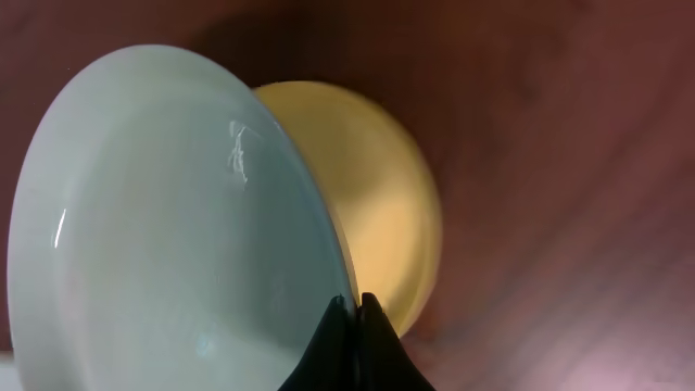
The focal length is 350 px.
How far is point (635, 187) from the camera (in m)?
0.175
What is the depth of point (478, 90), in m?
0.201
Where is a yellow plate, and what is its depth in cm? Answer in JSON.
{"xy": [355, 146], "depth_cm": 21.0}
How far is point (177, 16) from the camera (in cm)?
27.6
